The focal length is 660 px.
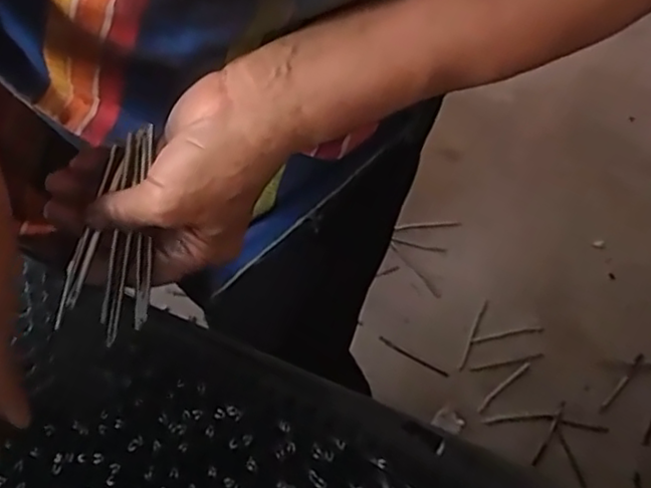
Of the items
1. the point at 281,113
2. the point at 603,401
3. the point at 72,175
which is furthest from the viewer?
the point at 603,401

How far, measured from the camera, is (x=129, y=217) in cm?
31.3

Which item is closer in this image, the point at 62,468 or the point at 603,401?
the point at 62,468

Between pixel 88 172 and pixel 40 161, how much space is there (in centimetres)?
14.9

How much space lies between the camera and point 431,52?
1.006 feet

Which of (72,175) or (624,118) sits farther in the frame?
(624,118)

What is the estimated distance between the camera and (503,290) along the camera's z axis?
103.4cm

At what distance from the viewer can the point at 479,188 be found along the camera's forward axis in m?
1.046

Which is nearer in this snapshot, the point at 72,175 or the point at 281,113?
the point at 281,113

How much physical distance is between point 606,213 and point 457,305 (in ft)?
0.831

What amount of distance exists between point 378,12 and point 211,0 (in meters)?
0.080

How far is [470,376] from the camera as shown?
1008mm

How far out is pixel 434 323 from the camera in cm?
102.6

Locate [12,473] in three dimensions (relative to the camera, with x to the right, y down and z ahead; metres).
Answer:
(-0.146, 0.107, 0.301)

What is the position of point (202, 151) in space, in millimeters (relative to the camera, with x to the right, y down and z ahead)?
(-57, -43, 295)

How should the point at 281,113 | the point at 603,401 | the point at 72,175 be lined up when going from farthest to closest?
the point at 603,401
the point at 72,175
the point at 281,113

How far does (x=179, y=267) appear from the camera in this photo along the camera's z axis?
1.109ft

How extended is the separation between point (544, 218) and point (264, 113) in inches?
32.37

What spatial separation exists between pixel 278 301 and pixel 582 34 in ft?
0.917

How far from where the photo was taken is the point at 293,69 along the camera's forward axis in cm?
30.4

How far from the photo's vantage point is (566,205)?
105.4 centimetres

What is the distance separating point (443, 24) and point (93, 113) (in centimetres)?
23.8

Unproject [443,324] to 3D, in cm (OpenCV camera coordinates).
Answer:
(15.9, 11.0, 102.5)
